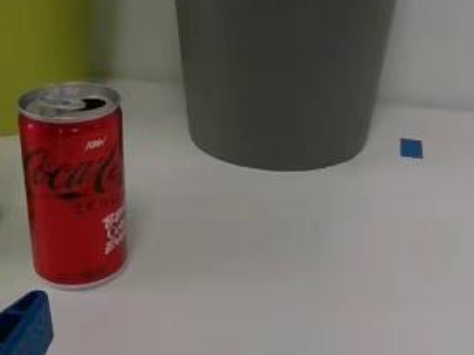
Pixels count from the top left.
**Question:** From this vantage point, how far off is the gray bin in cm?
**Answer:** 45.8 centimeters

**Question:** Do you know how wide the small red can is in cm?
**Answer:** 5.0 centimeters

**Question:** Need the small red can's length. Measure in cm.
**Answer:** 11.2 centimeters

